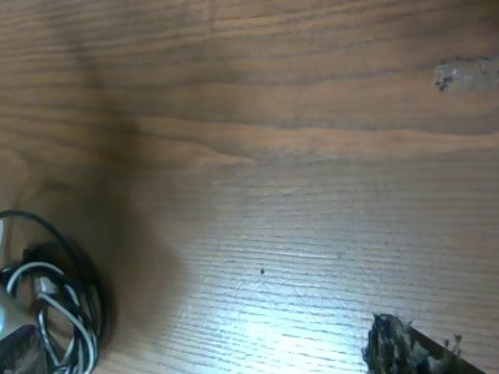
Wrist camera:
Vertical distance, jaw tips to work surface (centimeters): 17.9
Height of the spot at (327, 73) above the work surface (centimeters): 0.0
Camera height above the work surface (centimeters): 26.0
